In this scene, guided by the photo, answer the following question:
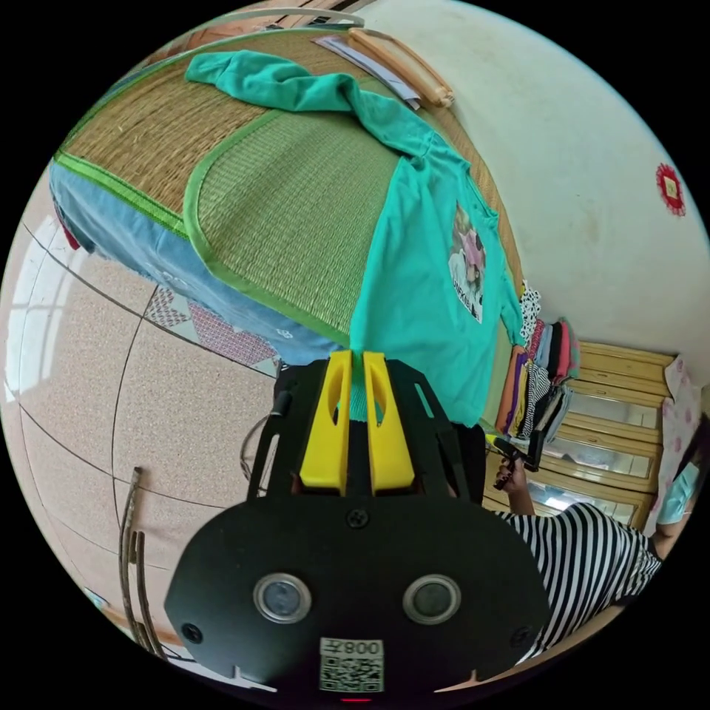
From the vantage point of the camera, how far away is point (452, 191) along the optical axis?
0.462 meters

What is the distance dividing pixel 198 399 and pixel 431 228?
99.1 centimetres

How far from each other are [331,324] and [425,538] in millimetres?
260

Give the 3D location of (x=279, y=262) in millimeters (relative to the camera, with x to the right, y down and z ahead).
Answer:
(-95, -117, 222)

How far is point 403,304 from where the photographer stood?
35.1 centimetres

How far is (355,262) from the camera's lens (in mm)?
288

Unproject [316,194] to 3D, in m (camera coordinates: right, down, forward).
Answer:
(-0.060, -0.233, 0.234)

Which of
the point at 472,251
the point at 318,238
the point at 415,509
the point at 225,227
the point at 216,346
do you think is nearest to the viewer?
the point at 415,509

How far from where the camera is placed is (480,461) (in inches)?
25.62

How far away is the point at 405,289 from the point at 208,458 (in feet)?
3.456

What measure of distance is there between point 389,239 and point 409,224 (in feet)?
0.296

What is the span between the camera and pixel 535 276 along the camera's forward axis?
45.64 inches

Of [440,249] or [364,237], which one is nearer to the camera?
[364,237]

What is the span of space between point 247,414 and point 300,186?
2.960 feet

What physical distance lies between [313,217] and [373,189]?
0.496 ft

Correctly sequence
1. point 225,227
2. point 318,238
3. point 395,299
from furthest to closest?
point 395,299 → point 318,238 → point 225,227

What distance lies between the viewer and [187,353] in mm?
658

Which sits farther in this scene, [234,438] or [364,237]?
[234,438]

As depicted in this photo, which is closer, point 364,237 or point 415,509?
point 415,509

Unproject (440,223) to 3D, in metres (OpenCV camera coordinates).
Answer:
(0.198, -0.339, 0.427)

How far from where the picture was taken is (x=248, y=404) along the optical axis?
33.32 inches

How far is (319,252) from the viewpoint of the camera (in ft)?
0.828

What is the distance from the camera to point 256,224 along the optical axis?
0.192 meters
